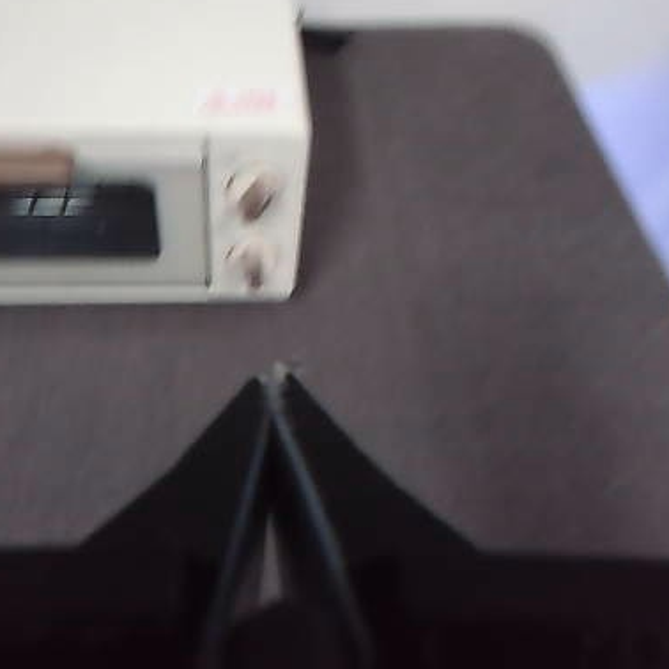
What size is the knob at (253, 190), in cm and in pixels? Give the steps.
Physical span ≈ 2.9 cm
Edges: (237, 174), (268, 205)
Apparent span = sqrt((268 - 237)^2 + (205 - 174)^2) = 44 px
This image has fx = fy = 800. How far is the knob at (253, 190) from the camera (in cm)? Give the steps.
Distance = focal length * physical span / apparent span = 800 * 2.9 / 44 = 52.7 cm
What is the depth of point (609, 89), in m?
1.05
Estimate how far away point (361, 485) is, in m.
0.09
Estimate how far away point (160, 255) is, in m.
0.57
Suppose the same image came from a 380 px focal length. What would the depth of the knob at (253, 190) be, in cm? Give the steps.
Distance = focal length * physical span / apparent span = 380 * 2.9 / 44 = 25.0 cm
